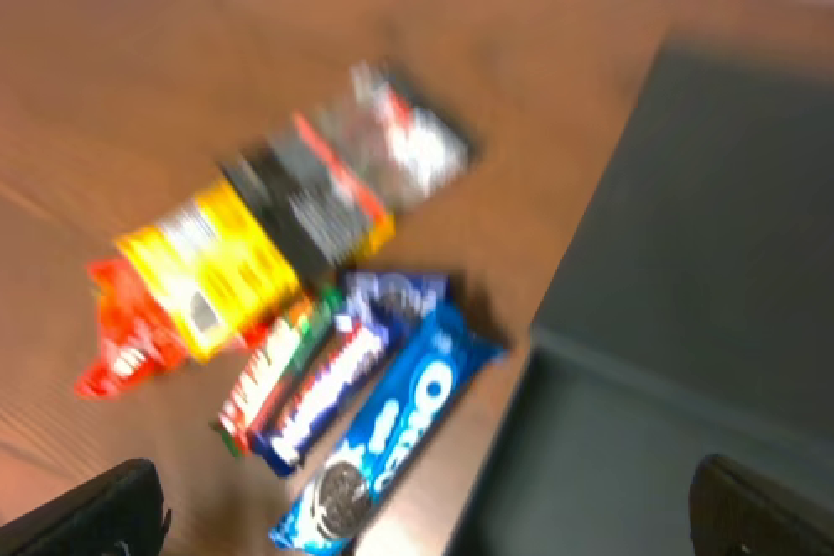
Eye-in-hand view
Is the robot's tool lined up with the Oreo packet @ 443,355, allowing 4 centimetres of error? (Y/N)
N
Quick one: fingertip distance to the crinkled red snack packet @ 141,345 in centimetres? Roughly is fine.
36 centimetres
Along the line the hand is pointing, how far ahead of the fingertips does the Oreo packet @ 443,355 lie in centimetres? Roughly is fine.
22 centimetres
